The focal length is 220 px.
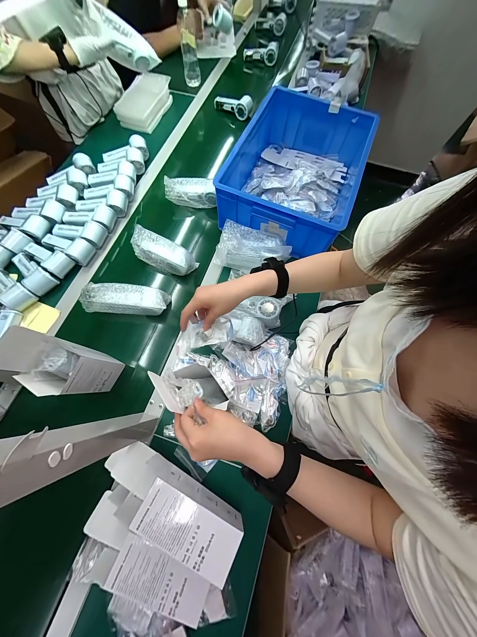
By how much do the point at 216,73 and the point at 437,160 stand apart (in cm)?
178.9

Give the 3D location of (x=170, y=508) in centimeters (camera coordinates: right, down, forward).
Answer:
(-10.8, 30.2, 34.6)

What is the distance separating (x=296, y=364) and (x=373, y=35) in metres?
1.468

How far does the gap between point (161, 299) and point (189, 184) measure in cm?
40.9

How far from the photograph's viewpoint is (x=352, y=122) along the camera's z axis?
66.0 centimetres

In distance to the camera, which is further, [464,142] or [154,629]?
[464,142]

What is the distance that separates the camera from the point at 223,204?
0.590 m

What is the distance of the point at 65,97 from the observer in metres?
0.721

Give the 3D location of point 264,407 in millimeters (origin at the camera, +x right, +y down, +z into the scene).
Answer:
(60, 209, 509)

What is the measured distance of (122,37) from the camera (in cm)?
62.7

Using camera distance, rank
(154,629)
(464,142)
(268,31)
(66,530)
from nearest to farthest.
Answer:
(154,629), (66,530), (268,31), (464,142)

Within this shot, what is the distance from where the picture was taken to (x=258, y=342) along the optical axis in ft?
1.692

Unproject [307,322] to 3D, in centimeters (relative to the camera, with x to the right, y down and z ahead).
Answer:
(14.7, 0.8, 46.0)

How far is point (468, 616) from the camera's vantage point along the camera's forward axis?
15.4cm

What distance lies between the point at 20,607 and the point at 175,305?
35.61 inches

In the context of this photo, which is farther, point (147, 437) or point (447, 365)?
point (147, 437)

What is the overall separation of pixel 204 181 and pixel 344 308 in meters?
0.576

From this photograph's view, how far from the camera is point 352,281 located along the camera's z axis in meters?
0.403

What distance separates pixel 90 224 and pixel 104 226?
0.112 feet

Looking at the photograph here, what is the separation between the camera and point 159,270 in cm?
66.4

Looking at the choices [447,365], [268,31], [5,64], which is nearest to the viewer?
[447,365]

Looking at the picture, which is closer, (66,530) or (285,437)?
(285,437)

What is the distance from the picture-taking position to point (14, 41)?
1.825 ft
